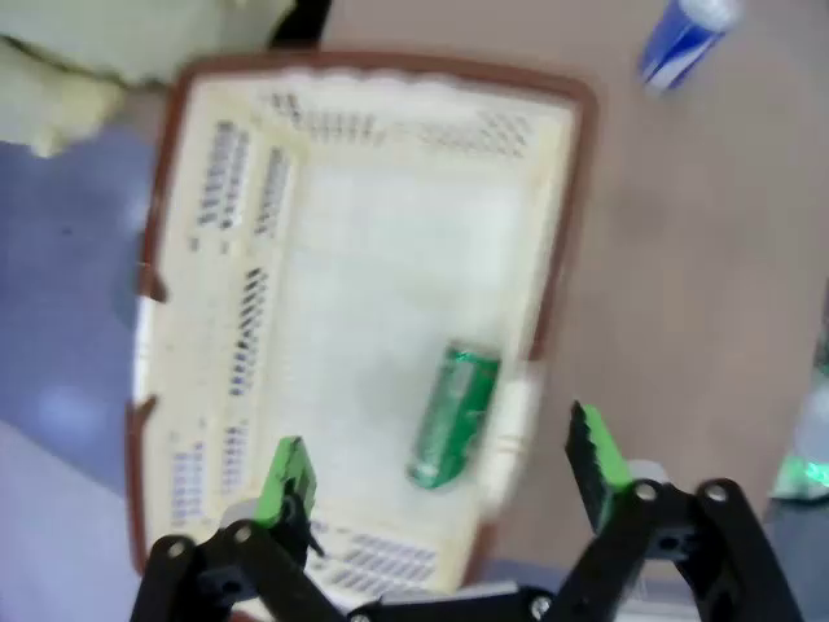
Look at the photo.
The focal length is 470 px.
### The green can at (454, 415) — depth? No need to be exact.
Roughly 39 cm.

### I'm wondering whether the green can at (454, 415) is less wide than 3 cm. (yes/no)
no

